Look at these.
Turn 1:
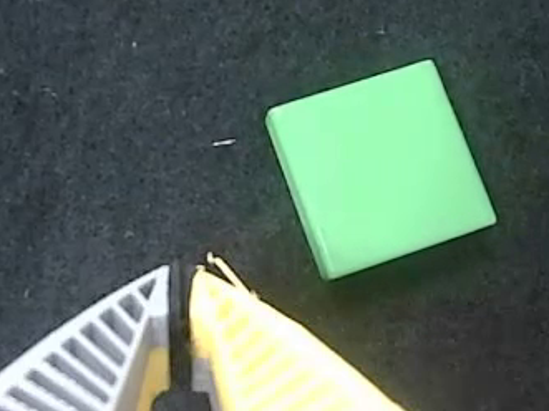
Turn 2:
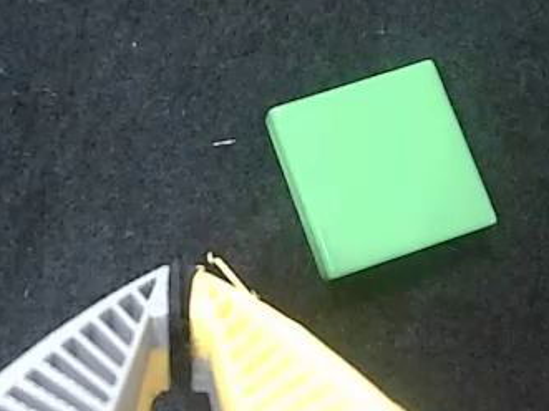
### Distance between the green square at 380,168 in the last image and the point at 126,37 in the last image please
2.3 inches.

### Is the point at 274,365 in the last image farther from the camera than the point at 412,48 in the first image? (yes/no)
No.

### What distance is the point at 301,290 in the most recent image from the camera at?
5.9 inches.

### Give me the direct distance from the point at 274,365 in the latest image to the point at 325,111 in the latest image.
2.3 inches.

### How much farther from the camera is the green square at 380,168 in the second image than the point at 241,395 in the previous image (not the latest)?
1.7 inches.

